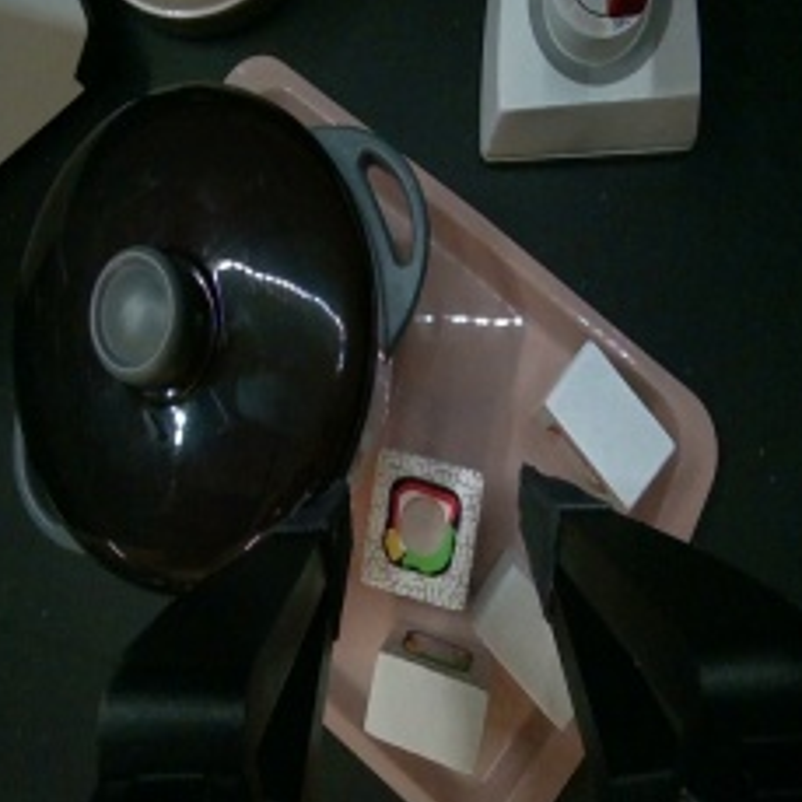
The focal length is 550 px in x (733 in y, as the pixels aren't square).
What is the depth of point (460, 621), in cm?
21.2
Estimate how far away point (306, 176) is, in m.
0.151
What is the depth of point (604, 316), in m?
0.210
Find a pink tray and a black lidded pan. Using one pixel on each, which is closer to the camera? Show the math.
Pink tray: at (677, 485), depth: about 19.6 cm
Black lidded pan: at (187, 323), depth: about 13.8 cm
Compare the depths: 13.8 < 19.6
Closer to the camera: black lidded pan
